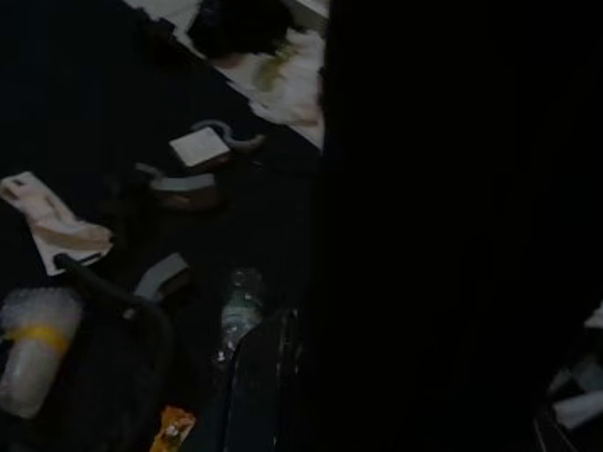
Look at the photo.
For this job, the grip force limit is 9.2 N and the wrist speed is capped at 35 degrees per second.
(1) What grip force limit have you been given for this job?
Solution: My grip force limit for this job is 9.2 N.
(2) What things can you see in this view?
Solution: I can see a clear plastic bottle, a bubble-wrapped item with a yellow band, some small grey blocky parts, a dark curved tube, an orange wrapper and some crumpled pale material on a dark surface.
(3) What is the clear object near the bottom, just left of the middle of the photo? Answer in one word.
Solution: Bottle
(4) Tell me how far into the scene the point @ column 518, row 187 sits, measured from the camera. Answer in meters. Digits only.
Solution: 0.067
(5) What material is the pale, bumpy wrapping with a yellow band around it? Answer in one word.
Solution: Bubblewrap
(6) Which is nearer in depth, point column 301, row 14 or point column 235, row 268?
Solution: point column 235, row 268
